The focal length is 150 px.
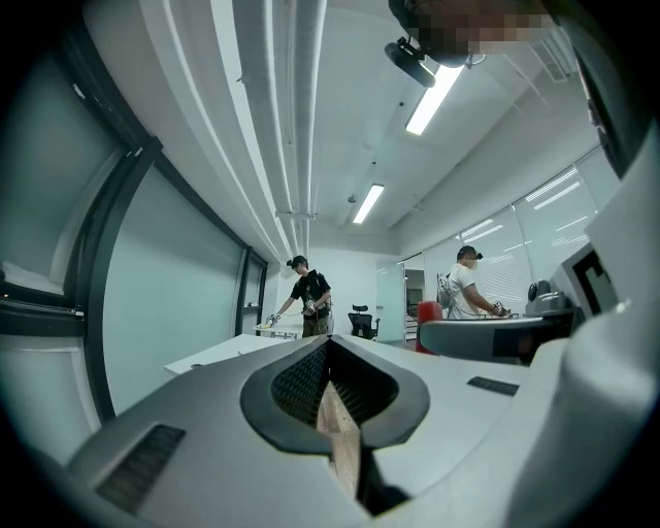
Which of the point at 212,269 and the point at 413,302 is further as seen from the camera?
the point at 413,302

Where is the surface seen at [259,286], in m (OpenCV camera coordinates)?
(-1.296, 0.459, 2.766)

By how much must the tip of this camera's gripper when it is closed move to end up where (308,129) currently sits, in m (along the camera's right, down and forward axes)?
(-0.117, -0.785, 0.598)

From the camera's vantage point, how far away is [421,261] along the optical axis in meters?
3.90

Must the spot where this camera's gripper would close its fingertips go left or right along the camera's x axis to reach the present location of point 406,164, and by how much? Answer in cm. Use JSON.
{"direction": "right", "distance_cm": 139.1}

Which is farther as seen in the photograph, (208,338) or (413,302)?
(413,302)

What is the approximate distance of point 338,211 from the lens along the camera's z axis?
3.90 metres

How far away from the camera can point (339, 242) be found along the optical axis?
4.38 m

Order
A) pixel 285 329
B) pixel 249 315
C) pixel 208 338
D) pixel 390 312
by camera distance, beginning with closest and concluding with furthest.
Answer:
pixel 208 338 < pixel 285 329 < pixel 249 315 < pixel 390 312

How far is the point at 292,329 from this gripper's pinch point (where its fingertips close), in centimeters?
198.1

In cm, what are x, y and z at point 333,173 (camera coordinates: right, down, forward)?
(9.1, -162.2, 265.5)

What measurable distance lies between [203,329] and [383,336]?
158.49 inches

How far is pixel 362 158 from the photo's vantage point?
2.31 meters

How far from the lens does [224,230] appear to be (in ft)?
4.61

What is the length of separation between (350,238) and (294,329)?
3188mm

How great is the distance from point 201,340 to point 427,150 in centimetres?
390.2

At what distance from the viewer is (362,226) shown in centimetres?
461.1

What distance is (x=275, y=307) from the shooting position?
277.6cm

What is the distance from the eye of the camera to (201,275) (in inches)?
45.37

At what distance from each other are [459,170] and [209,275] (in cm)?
430.5

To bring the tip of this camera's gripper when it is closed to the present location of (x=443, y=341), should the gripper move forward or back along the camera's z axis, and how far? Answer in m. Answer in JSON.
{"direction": "back", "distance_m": 0.021}

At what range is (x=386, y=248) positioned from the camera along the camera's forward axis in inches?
178.72

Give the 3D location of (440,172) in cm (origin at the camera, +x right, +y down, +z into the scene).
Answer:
(216.3, -172.1, 239.6)

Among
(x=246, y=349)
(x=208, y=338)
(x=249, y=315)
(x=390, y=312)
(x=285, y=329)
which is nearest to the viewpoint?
(x=246, y=349)

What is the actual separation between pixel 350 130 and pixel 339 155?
1.581 feet

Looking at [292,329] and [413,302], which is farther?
[413,302]

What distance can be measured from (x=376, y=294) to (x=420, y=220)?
227.0 cm
